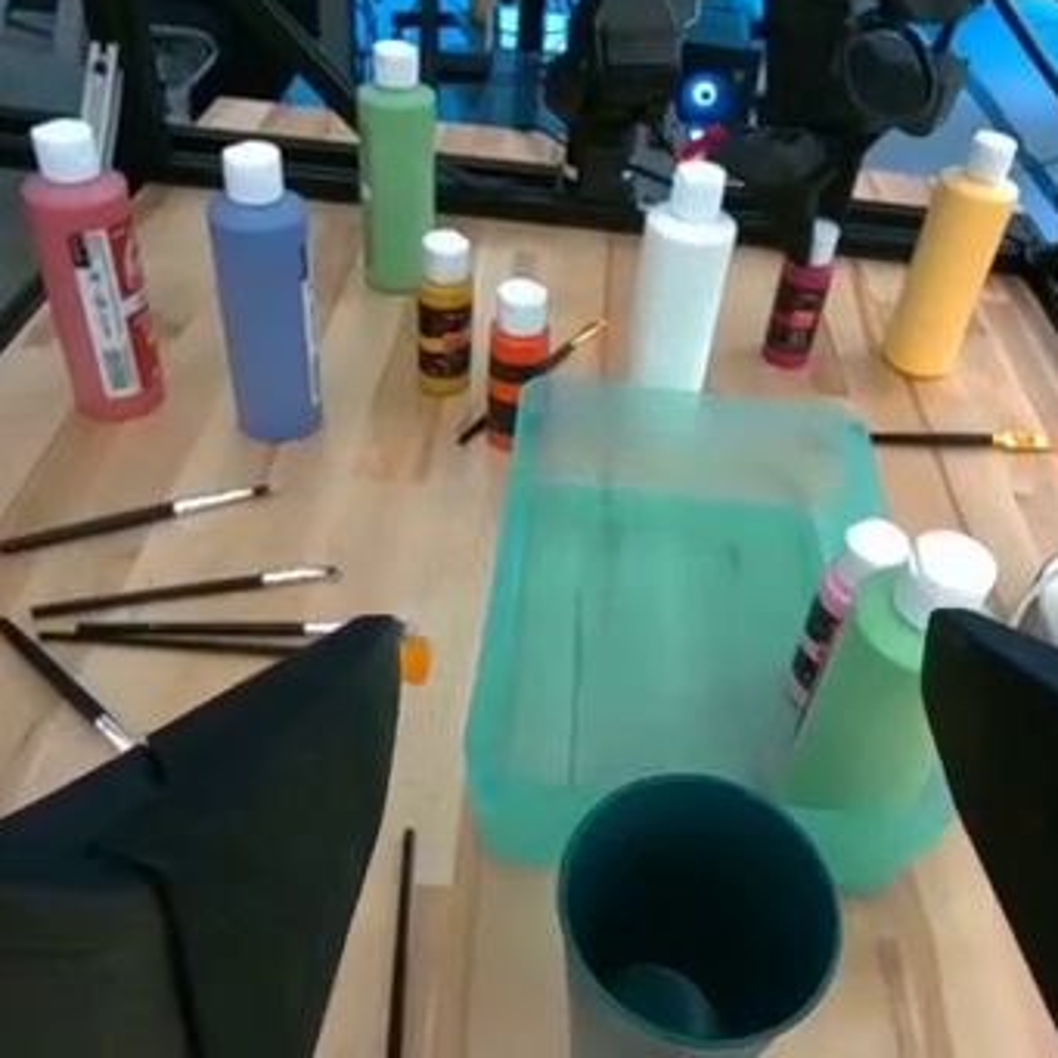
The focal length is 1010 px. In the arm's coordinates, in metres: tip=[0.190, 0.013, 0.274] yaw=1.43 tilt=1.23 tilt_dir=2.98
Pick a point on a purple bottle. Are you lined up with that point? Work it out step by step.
Purple bottle: at (255, 209)
Spot straight below the gripper: below the picture
Gap right in the picture ≈ -0.169 m
Gap up in the picture ≈ 0.393 m
Picture right, in the arm's axes = (cos(yaw), sin(yaw)) = (cos(1.43), sin(1.43)) = (0.140, 0.990)
Picture up, in the arm's axes = (-sin(yaw), cos(yaw)) = (-0.990, 0.140)
Move = gap right × picture right + gap up × picture up = -0.169 × (0.140, 0.990) + 0.393 × (-0.990, 0.140) = (-0.413, -0.112) m
Target = tip + move = (0.190, 0.013) + (-0.413, -0.112) = (-0.223, -0.099) m
Distance to move = √((-0.413)² + (-0.112)²) = 0.428 m
Lined up (within 0.02 m)? 0.428 ≥ 0.02, so no
